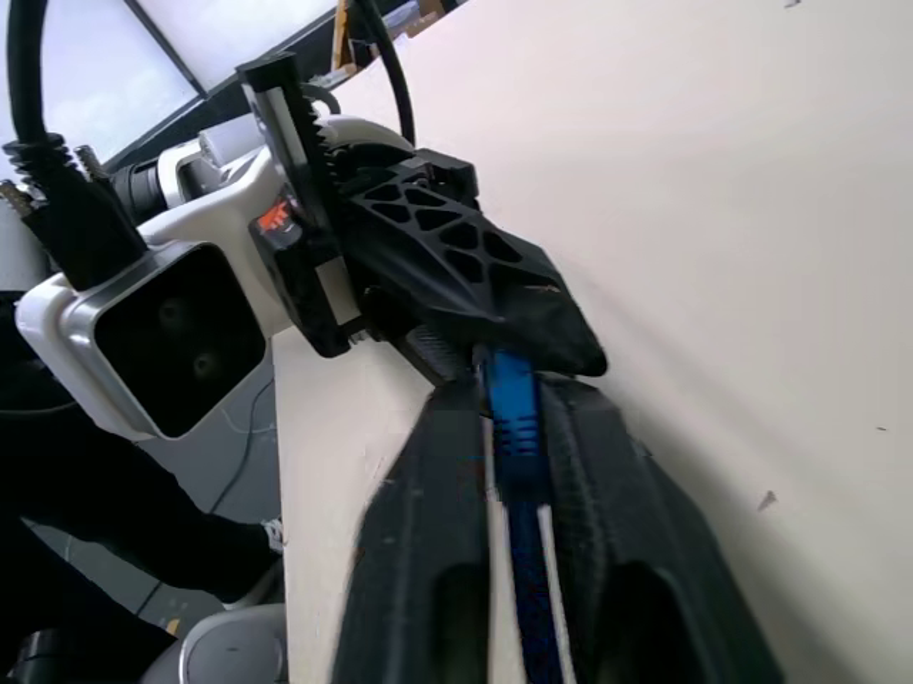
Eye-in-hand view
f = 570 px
Is the width of the small dark square port above 8.2 centimeters? Return a boolean.
Answer: false
Give me the range from the camera to the small dark square port.
Answer: 14.6 centimeters
